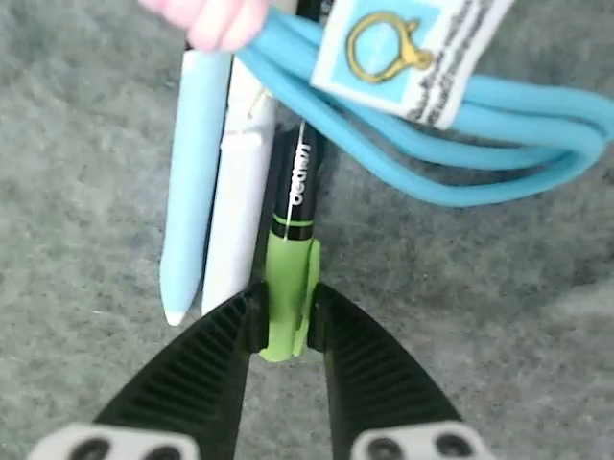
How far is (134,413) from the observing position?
0.08 m

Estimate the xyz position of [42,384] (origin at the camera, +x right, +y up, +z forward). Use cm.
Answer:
(-8.8, -5.0, 13.9)

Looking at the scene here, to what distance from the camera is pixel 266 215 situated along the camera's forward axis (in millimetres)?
121

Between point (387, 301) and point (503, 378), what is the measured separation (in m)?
0.05

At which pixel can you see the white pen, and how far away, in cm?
[241, 183], 10.8 cm

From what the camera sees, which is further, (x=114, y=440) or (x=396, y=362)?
(x=396, y=362)

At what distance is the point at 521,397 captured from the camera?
143mm

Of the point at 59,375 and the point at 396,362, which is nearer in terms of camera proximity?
the point at 396,362

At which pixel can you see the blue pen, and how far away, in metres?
(197, 154), 0.107 metres

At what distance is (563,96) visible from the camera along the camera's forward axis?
3.61 inches

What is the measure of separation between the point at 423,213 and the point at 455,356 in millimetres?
49

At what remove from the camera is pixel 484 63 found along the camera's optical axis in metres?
0.11

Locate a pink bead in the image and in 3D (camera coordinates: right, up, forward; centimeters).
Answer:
[216,17], at (-2.0, 4.1, 8.5)

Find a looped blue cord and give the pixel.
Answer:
[443,150]

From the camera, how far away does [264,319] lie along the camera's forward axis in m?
0.12

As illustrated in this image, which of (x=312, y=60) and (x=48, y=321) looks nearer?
(x=312, y=60)

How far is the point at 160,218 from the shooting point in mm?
120

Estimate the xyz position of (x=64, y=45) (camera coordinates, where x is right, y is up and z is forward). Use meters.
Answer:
(-0.060, 0.044, 0.104)

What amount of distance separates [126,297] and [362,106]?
3.45 inches

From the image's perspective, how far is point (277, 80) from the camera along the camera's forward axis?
93mm

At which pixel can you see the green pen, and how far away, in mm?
(290, 241), 115 mm

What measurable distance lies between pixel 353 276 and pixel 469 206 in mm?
38

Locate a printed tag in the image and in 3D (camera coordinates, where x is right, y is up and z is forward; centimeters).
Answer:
(408, 43), at (1.8, 3.7, 8.6)
